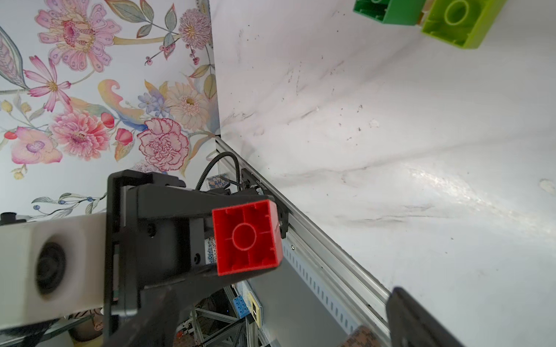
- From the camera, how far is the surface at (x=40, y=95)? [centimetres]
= 52.7
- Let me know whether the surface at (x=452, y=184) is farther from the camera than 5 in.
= yes
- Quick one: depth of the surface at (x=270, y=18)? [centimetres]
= 37.9
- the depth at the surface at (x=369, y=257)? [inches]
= 12.4
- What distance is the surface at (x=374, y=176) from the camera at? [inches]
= 11.0
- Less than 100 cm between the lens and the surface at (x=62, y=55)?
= yes
